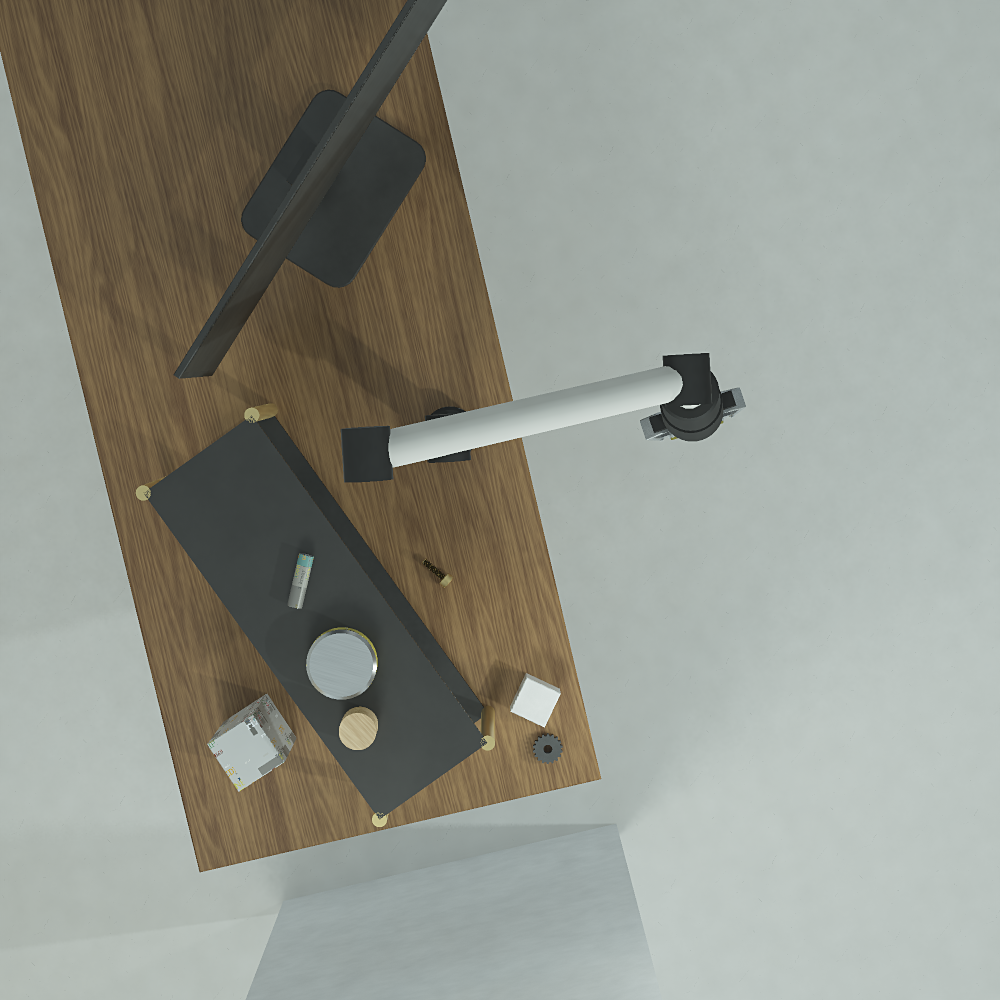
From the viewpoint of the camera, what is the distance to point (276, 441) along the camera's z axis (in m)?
3.429

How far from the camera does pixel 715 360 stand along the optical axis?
4295 millimetres

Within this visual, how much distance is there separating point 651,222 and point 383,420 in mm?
998

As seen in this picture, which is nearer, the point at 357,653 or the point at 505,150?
the point at 357,653

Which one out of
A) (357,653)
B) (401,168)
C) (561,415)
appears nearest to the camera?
(561,415)

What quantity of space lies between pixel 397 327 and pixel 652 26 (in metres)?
1.067

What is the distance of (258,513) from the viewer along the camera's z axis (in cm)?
317.3

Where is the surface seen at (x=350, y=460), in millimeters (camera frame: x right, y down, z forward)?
(-163, -43, 2843)

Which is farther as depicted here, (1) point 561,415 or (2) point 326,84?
(2) point 326,84

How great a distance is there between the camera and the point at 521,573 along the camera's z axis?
3.450m

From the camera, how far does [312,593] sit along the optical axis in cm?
317.8

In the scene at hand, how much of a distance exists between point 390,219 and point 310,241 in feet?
0.355

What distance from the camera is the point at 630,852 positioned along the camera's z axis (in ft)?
14.241

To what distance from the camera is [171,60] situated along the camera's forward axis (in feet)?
11.190

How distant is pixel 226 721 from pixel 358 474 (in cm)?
70.0

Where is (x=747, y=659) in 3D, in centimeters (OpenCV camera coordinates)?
(40.9, 26.4, 432.3)

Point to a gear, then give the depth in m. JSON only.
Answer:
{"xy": [552, 753], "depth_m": 3.451}

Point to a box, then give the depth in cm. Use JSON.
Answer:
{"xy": [252, 742], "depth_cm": 325.8}

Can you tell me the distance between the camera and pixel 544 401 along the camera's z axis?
2932 mm
